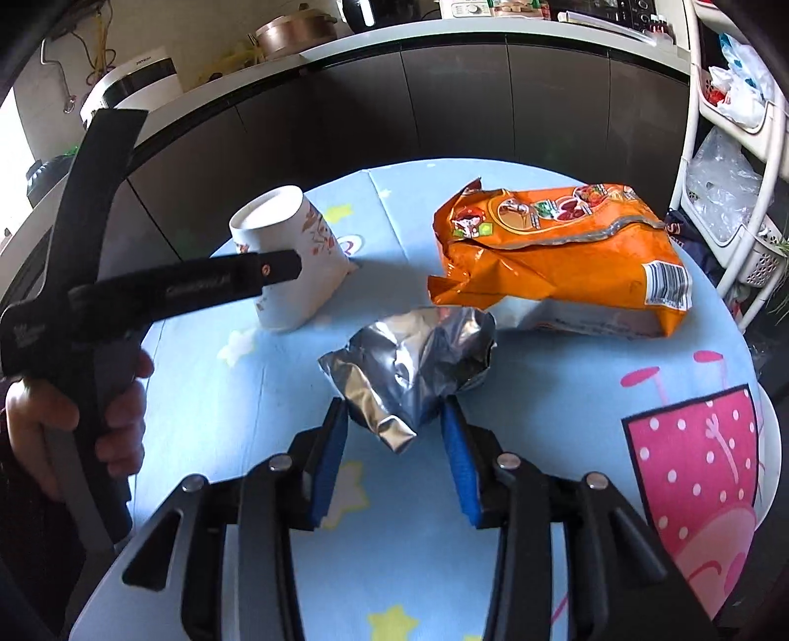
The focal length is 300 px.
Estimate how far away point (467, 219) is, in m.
0.196
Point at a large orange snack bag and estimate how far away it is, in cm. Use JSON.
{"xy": [562, 257], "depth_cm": 13.8}
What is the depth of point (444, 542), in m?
0.110
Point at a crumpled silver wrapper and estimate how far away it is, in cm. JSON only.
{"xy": [414, 365], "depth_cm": 10.7}
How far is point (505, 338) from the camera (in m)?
0.168
